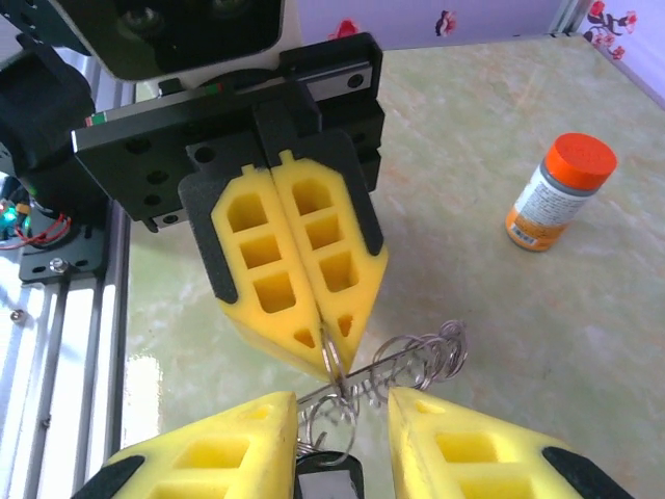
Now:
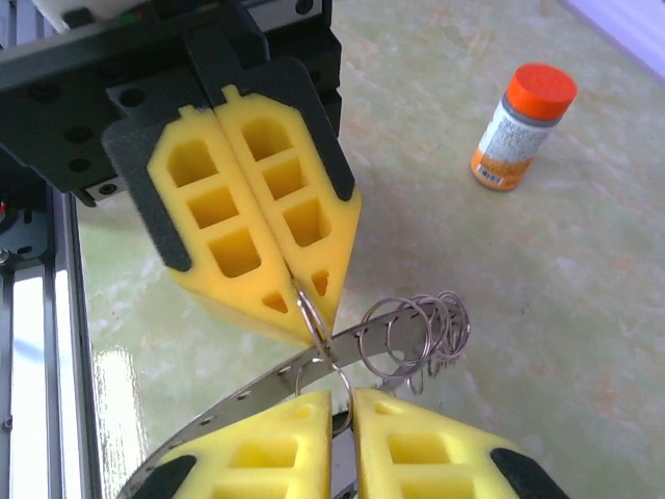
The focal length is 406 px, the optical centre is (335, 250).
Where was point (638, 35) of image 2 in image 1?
out of view
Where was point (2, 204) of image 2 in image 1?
[69, 219]
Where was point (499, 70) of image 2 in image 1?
[544, 128]
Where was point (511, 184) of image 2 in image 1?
[545, 246]
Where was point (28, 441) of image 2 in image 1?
[61, 440]
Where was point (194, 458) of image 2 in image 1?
on the gripper
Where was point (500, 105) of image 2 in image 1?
[538, 170]
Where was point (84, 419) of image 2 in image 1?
[112, 427]
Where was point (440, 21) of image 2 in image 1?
[489, 76]
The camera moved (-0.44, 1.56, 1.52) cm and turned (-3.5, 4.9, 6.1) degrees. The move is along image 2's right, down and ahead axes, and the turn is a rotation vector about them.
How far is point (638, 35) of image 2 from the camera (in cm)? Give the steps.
In image 1: out of view, so can't triangulate
Estimated depth ≈ 56.3 cm
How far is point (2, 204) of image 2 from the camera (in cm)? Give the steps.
In image 1: (69, 219)
Lens distortion: small
With the camera's turn undone = (69, 219) rotated by (3.5, -4.9, -6.1) degrees = (12, 224)
Shift in y = 224 − 204 = 20 px
Pixels from centre = 224 − 250 = -26 px
Depth = (focal length × move down − pixels from centre × move ahead) / shift = (406 × 1.56 − (-26) × 1.52) / 20 = (633.36 − (-39.52)) / 20 = 672.88 / 20 = 33.6 cm
